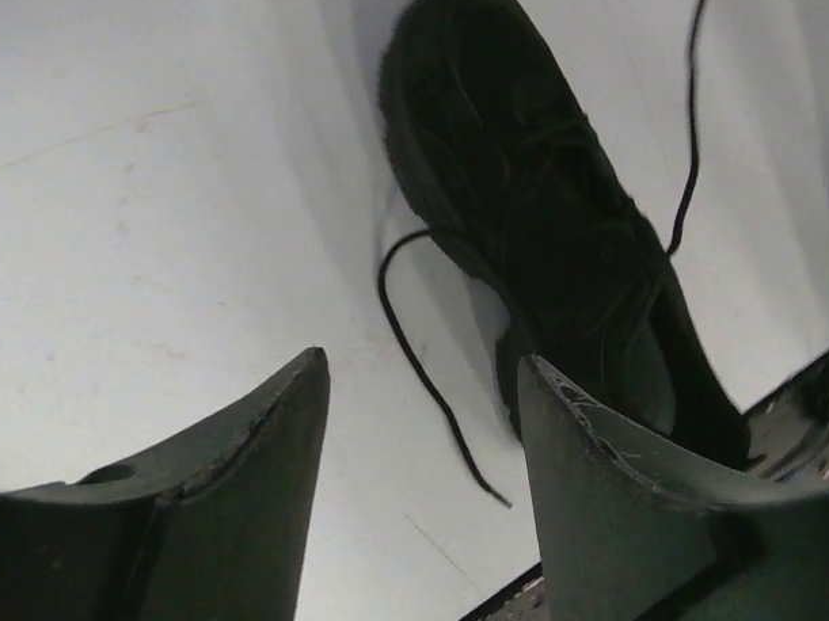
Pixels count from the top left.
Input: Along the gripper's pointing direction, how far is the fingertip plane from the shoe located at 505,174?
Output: 12.7 centimeters.
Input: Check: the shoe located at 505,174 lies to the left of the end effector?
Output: no
